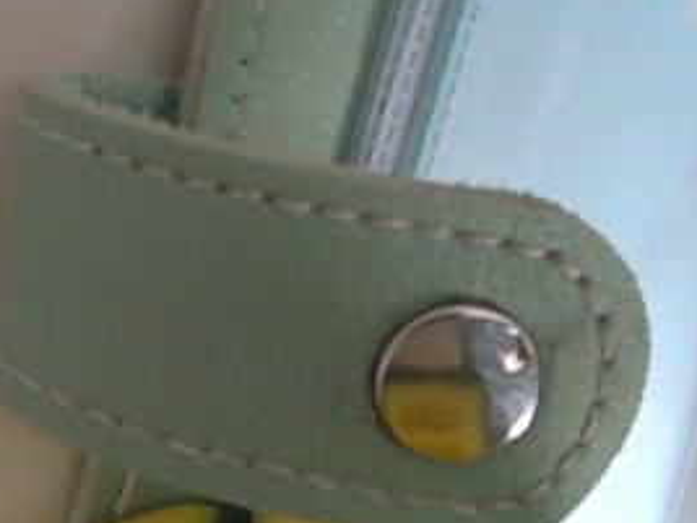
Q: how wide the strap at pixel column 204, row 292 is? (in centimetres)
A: Roughly 2.2 cm.
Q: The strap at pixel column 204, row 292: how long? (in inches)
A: 1.6 in.
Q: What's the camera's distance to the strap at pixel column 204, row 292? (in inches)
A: 2.4 in.
